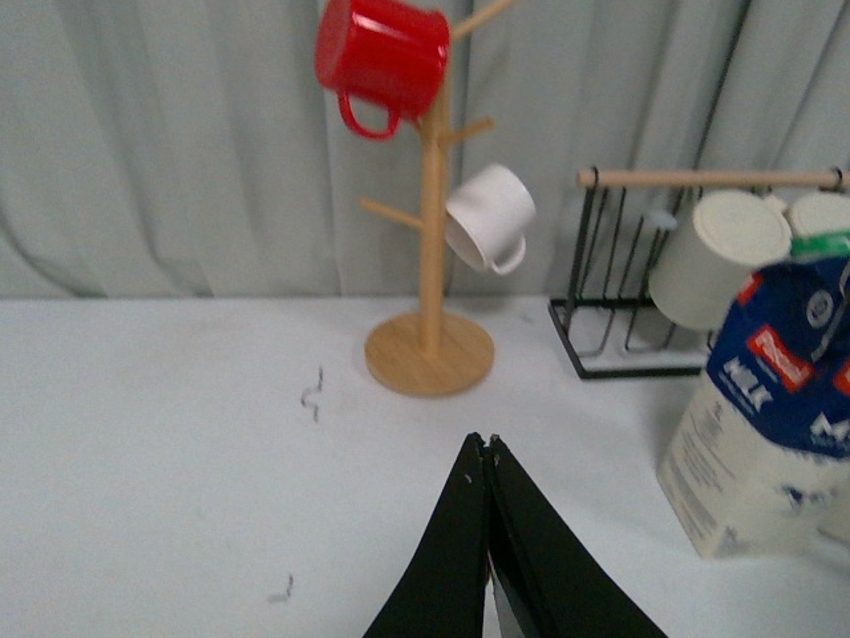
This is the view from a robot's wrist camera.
Q1. Tell me the width of the cup seen at column 492, row 209 in the real world. (Unit: m) Round it. Just the number.
A1. 0.08

Q2. Depth to the cup seen at column 492, row 209, please. (Unit: m) Round it. Just the number.
A2. 0.43

